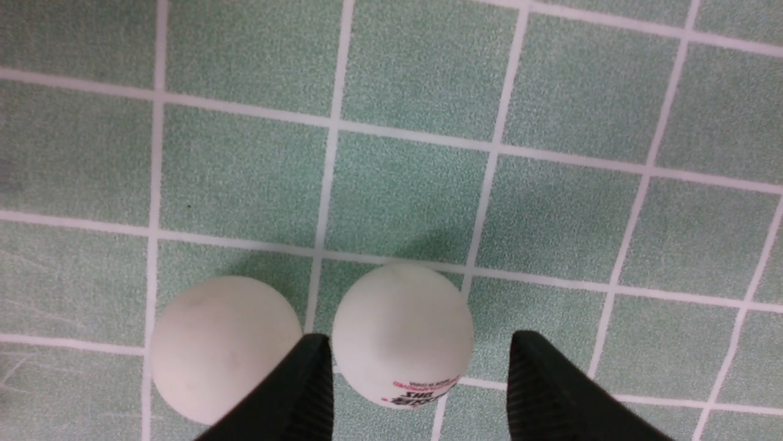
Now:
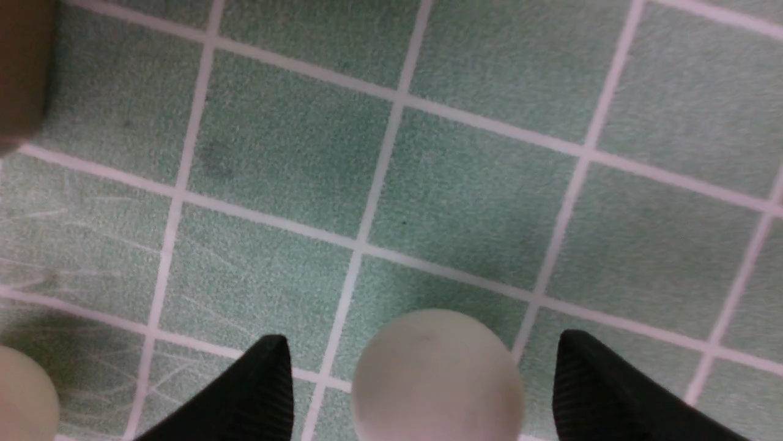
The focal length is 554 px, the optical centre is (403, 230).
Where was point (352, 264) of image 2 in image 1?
[149, 250]
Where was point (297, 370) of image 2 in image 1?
[124, 347]
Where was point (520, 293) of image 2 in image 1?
[304, 250]
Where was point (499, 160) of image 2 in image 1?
[260, 139]
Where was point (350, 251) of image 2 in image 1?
[145, 238]
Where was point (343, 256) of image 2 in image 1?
[140, 244]
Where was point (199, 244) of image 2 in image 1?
[9, 253]
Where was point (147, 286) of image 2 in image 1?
out of view
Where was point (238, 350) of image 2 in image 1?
[69, 339]
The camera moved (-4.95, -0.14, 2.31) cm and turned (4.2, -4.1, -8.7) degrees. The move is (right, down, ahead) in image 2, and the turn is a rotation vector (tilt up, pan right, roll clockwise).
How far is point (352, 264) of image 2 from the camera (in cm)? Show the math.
Match in image 1: (149, 250)
Lens distortion: small
With the camera's turn undone = (149, 250) rotated by (-4.2, 4.1, 8.7) degrees = (192, 255)
Shift in x = 192 − 352 = -160 px
Pixels from centre = 192 − 403 = -211 px
Depth = (focal length × move right − pixels from centre × move ahead) ÷ shift = (554 × (-4.95) − (-211) × 2.31) ÷ (-160) = (-2742.3 − (-487.41)) ÷ (-160) = -2254.89 ÷ (-160) = 14.1 cm
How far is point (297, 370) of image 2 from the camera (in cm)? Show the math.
Match in image 1: (124, 347)
Lens distortion: small
With the camera's turn undone = (124, 347) rotated by (-4.2, 4.1, 8.7) degrees = (151, 345)
Shift in x = 151 − 297 = -146 px
Pixels from centre = 151 − 403 = -252 px
Depth = (focal length × move right − pixels from centre × move ahead) ÷ shift = (554 × (-4.95) − (-252) × 2.31) ÷ (-146) = (-2742.3 − (-582.12)) ÷ (-146) = -2160.18 ÷ (-146) = 14.8 cm
